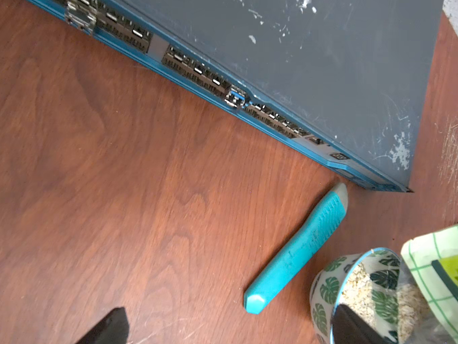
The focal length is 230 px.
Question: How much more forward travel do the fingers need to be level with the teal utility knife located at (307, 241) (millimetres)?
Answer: 112 mm

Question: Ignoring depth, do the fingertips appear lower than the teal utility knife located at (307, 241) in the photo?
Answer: Yes

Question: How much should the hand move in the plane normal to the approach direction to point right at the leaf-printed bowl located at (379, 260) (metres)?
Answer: Right by 0.151 m, down by 0.081 m

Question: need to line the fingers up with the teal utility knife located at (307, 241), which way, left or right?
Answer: Right

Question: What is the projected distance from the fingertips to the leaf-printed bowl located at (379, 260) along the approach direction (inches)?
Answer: 4.4 in

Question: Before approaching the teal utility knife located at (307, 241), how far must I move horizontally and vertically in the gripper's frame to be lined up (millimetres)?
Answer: Right by 74 mm, down by 58 mm

